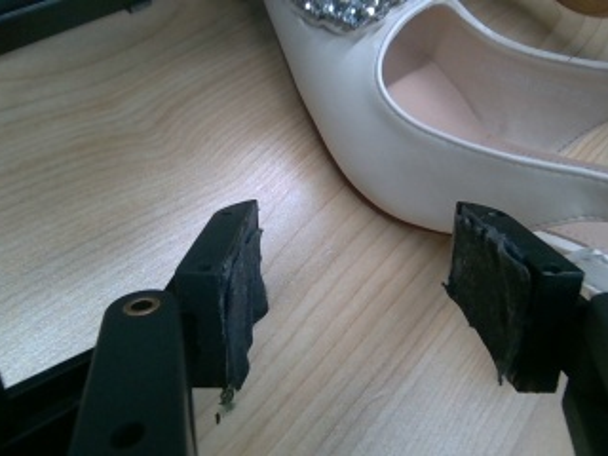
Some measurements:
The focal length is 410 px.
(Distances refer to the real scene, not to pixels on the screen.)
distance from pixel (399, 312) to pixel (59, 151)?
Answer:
12.6 cm.
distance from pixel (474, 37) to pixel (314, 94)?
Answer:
6.8 cm.
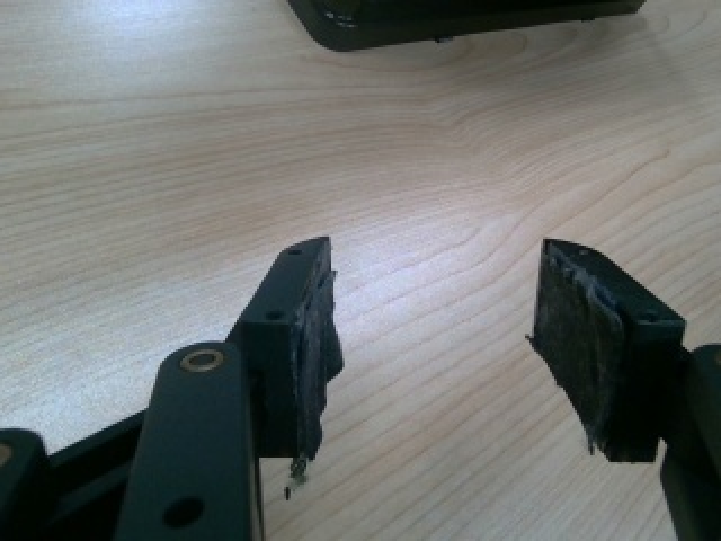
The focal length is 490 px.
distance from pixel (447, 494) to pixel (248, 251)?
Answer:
9.5 cm.
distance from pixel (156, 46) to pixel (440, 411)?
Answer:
16.2 cm.
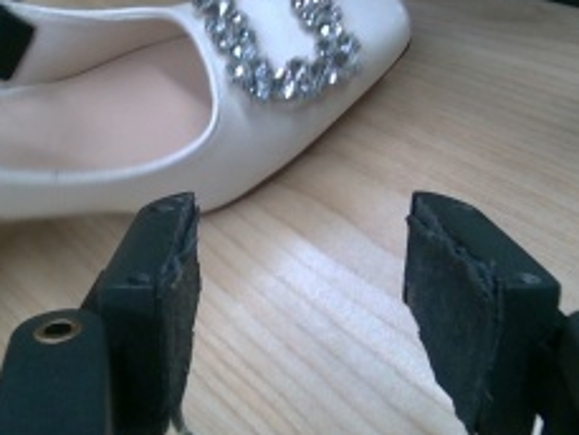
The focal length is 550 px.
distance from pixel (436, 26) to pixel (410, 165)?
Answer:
6.7 cm.
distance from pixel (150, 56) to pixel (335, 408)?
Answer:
14.2 cm.
